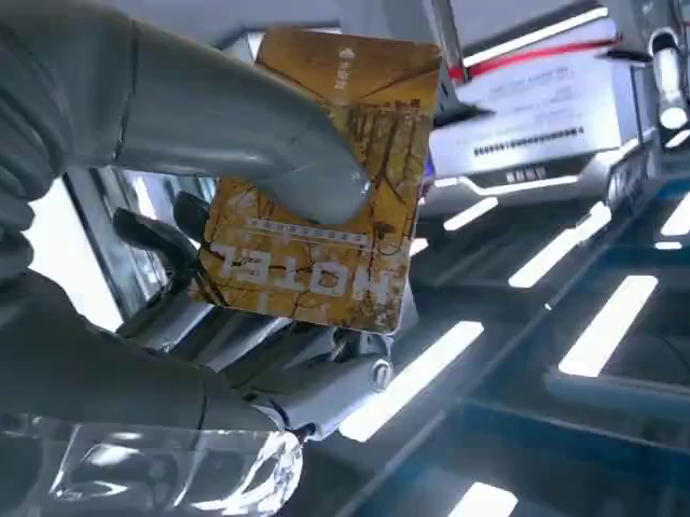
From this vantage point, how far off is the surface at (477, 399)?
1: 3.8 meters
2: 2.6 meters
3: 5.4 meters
2: 2.6 meters
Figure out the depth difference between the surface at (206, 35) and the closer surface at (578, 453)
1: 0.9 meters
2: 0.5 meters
1: 0.9 meters
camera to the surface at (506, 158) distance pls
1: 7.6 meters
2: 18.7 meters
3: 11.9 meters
1: 7.6 meters
